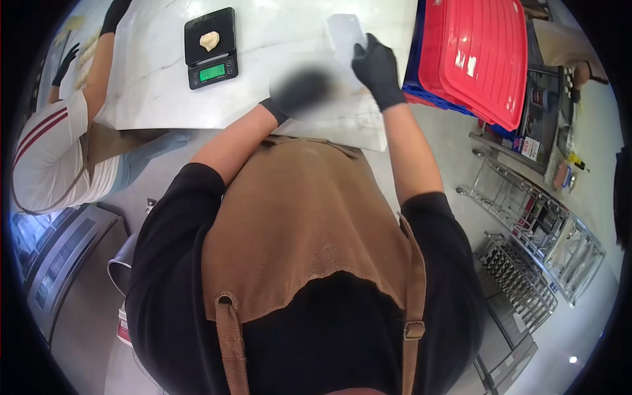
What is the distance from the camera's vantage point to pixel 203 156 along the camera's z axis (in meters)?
0.31

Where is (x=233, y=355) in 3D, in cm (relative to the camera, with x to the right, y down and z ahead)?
(-7.0, 12.3, 11.4)

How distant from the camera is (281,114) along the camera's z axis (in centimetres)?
38.3

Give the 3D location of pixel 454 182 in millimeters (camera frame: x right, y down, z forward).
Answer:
(1452, -178, 1858)

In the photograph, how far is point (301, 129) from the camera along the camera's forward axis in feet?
1.55

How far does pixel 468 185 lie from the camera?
1.93m

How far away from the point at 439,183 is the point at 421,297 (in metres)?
0.24

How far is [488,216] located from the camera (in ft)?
6.99

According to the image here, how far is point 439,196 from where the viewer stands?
13.05 inches

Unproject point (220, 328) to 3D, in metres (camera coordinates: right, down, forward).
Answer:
(-0.080, 0.103, 0.123)

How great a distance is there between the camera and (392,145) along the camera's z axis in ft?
1.12

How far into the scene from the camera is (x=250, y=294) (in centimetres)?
14.7

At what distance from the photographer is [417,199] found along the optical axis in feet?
1.12
